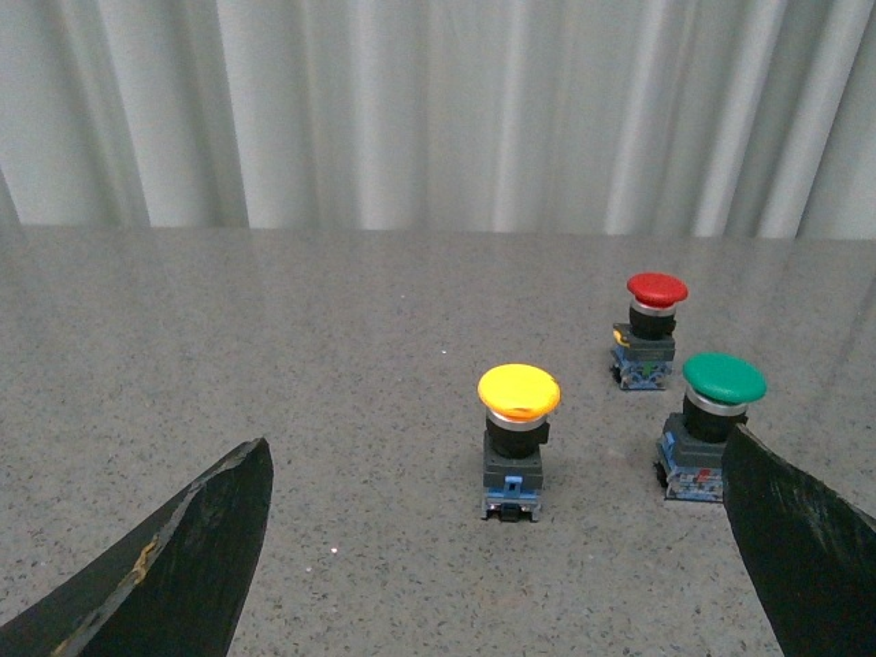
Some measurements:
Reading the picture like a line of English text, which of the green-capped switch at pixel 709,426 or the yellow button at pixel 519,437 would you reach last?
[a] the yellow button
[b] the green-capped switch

[b] the green-capped switch

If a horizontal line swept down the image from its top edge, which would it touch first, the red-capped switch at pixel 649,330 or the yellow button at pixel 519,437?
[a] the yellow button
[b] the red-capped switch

[b] the red-capped switch

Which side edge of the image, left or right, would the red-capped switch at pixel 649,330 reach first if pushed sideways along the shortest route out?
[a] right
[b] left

[a] right

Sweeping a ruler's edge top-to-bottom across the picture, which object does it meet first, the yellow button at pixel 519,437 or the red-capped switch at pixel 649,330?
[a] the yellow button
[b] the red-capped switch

[b] the red-capped switch

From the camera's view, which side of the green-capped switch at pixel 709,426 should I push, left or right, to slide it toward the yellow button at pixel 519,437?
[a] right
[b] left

[a] right

